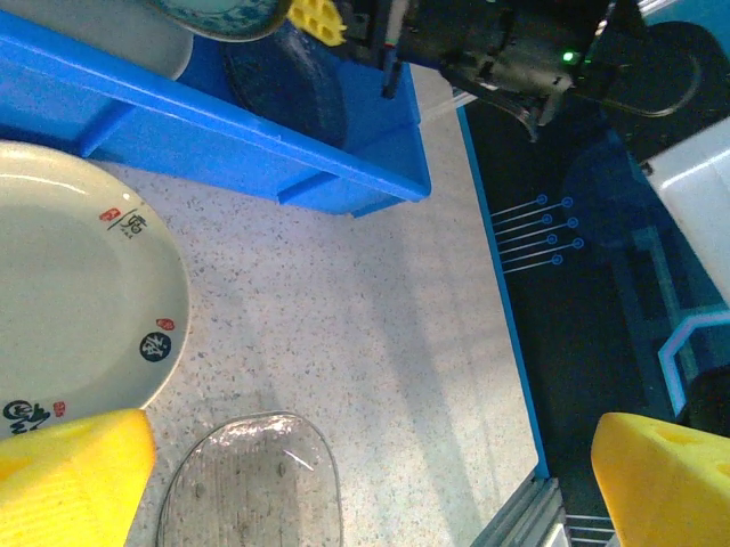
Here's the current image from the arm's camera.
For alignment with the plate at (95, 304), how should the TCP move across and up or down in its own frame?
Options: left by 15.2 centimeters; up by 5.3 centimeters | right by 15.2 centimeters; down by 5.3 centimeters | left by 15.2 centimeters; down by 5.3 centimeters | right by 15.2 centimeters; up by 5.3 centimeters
left by 15.2 centimeters; down by 5.3 centimeters

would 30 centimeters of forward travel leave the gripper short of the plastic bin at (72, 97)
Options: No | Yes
No

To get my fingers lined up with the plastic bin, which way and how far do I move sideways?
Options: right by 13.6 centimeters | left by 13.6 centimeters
left by 13.6 centimeters

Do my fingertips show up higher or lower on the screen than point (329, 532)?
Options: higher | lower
higher

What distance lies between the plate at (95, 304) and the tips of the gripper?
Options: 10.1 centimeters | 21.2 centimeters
21.2 centimeters

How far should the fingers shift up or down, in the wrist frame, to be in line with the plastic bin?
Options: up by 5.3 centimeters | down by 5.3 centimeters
up by 5.3 centimeters

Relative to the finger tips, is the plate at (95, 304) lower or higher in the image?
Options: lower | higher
higher

